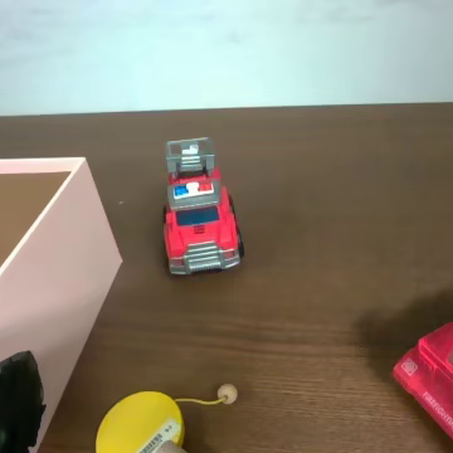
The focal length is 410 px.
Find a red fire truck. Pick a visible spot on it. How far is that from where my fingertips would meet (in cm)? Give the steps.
Where the fingertips would meet: at (237, 375), depth: about 9.5 cm
Red fire truck: at (200, 228), depth: about 31.6 cm
Ahead = object depth - fingertip depth = 31.6 - 9.5 = 22.1 cm
Right of the fingertips: about -2.9 cm
Down from the fingertips: about -3.2 cm
Distance = sqrt(ahead^2 + right^2 + down^2) = sqrt(22.1^2 + (-2.9)^2 + (-3.2)^2) = 22.5 cm
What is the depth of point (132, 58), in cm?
59.0
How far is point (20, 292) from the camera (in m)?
0.22
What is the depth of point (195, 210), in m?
0.31
